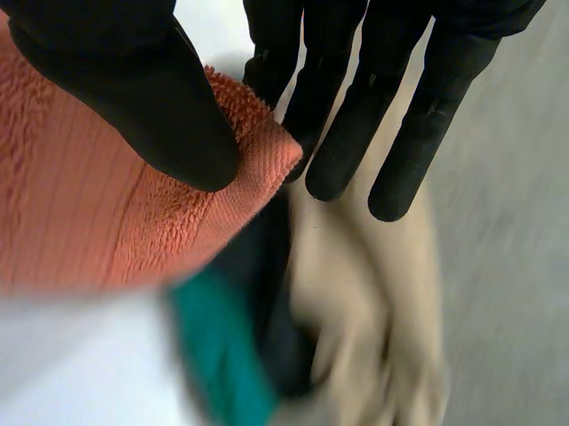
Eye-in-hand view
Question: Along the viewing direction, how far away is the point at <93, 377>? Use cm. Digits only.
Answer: 19.5

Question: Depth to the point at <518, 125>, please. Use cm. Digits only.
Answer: 51.8

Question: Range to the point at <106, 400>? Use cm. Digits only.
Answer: 19.8

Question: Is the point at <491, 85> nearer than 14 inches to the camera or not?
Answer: No.

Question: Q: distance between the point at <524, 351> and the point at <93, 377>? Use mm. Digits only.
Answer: 738

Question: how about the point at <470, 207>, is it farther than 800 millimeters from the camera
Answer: No.

